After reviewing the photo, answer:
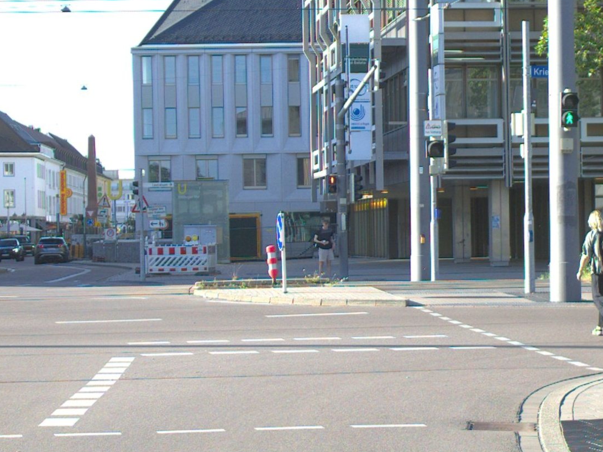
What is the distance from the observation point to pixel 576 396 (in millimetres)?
15663

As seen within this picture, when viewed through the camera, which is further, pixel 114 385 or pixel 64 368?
pixel 64 368

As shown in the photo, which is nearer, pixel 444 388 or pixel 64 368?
pixel 444 388

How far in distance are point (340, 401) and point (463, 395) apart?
45.9 inches

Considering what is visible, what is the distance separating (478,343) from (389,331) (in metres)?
2.14

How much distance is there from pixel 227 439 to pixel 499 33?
53.9 metres

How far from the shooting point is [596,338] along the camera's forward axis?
22768mm

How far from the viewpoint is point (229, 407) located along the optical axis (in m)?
14.9

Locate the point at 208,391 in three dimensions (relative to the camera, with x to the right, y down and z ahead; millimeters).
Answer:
(-801, 1422, 16376)

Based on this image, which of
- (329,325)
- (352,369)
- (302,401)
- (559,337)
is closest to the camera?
(302,401)

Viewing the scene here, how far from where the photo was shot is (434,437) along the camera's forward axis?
13.0m

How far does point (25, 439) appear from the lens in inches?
509

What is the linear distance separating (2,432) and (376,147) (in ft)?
177

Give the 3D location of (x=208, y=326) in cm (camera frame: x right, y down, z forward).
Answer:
(-123, 131, 2503)

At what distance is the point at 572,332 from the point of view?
2362cm

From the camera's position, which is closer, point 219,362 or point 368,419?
point 368,419

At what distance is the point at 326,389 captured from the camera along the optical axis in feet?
53.9

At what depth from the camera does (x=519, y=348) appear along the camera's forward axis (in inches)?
841

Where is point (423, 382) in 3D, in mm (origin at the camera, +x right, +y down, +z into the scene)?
(1116, 1416, 17249)

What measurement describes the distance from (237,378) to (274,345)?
400 centimetres

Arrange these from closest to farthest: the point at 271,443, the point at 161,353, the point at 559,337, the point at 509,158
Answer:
the point at 271,443, the point at 161,353, the point at 559,337, the point at 509,158

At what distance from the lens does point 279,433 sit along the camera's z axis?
13.2 meters

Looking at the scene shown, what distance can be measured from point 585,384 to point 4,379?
17.7 ft
